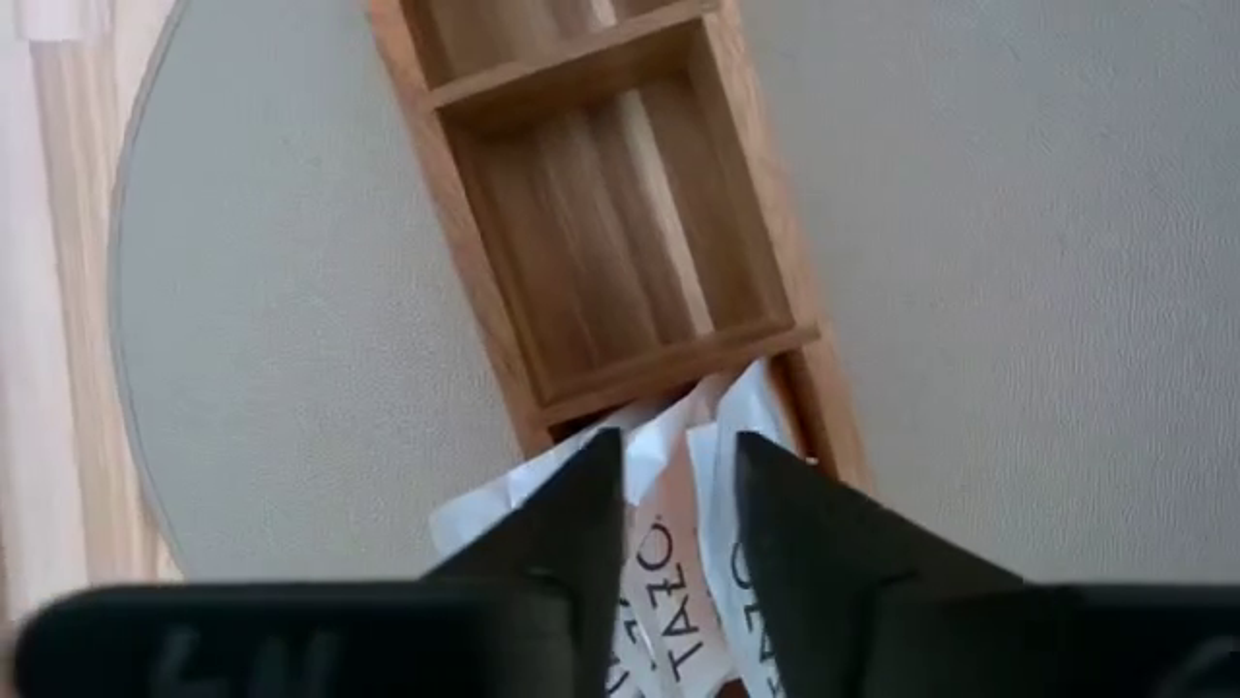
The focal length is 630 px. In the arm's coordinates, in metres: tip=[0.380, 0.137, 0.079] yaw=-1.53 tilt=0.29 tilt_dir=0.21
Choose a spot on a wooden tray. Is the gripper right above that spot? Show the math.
Wooden tray: pixel (584, 103)
Going straight down, the gripper lands at: (682, 457)
Error right in the image ≈ -0.026 m
Error up in the image ≈ 0.086 m
Image right, in the arm's axes = (cos(yaw), sin(yaw)) = (cos(-1.53), sin(-1.53)) = (0.041, -0.999)
Image up, in the arm's axes = (-sin(yaw), cos(yaw)) = (0.999, 0.041)
Move = error right * image right + error up * image up = -0.026 * (0.041, -0.999) + 0.086 * (0.999, 0.041) = (0.085, 0.029) m
New position = tip + move = (0.380, 0.137) + (0.085, 0.029) = (0.465, 0.166) m
Length of the move = sqrt(0.085^2 + 0.029^2) = 0.090 m
Lined up (within 0.02 m)? 0.090 >= 0.02, so no
